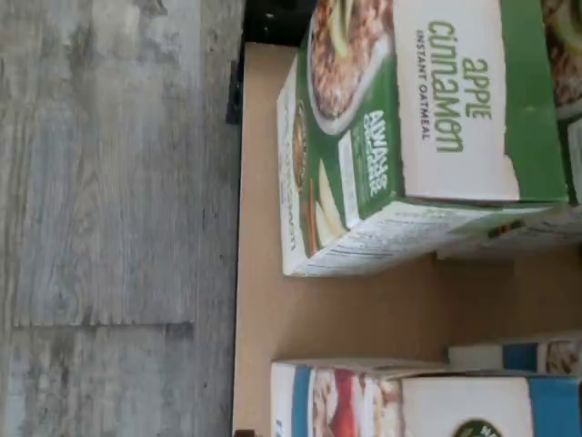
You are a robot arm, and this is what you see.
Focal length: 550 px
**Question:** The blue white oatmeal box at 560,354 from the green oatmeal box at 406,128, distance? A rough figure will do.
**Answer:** Straight line: 146 mm.

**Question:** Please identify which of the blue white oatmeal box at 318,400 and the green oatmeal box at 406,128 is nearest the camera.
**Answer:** The green oatmeal box is closer to the camera.

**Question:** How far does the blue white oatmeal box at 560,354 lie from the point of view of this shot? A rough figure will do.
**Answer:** About 258 mm.

